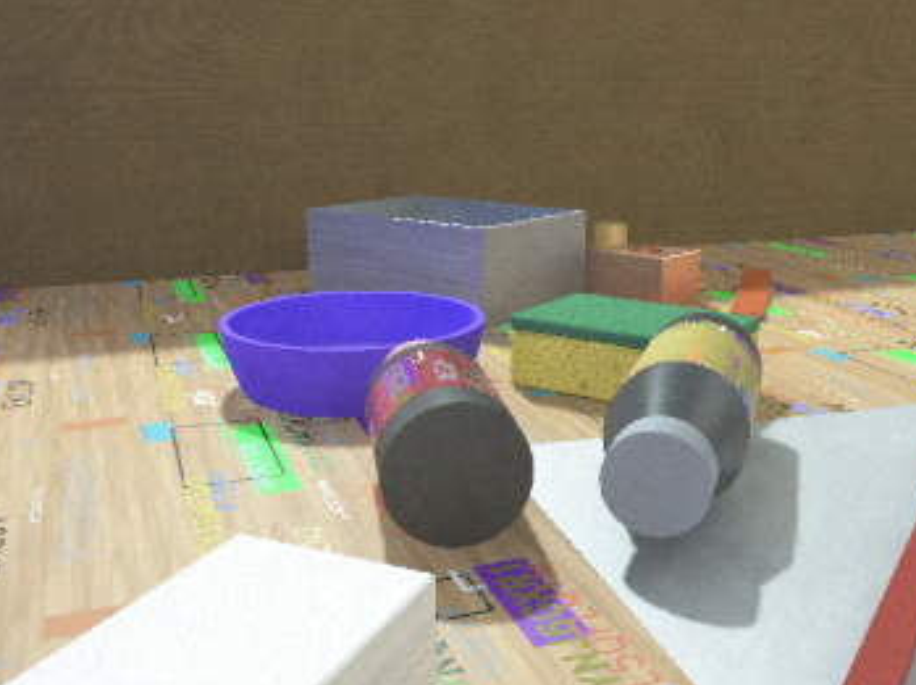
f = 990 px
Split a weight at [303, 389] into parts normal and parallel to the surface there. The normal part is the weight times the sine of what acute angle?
18 deg
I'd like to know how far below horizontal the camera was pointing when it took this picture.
14 deg
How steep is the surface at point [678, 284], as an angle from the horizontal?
90 deg
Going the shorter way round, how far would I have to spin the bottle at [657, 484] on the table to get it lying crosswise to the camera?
71 deg
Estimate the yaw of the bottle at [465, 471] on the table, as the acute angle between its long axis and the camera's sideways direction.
82 deg
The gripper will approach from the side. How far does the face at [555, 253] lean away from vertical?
0 deg
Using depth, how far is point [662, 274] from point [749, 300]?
5.7 centimetres
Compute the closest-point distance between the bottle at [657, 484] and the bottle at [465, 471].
1.8 centimetres
